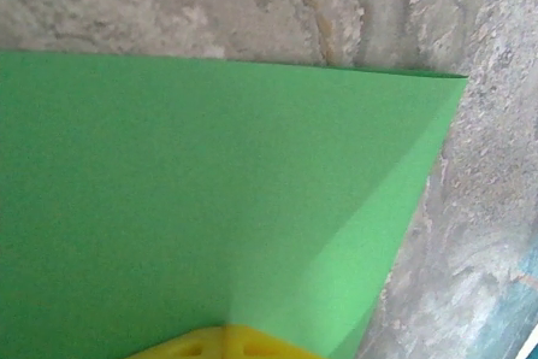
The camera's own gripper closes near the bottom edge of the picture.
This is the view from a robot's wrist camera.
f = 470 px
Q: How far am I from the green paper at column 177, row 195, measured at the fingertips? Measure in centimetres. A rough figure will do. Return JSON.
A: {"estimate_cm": 4}
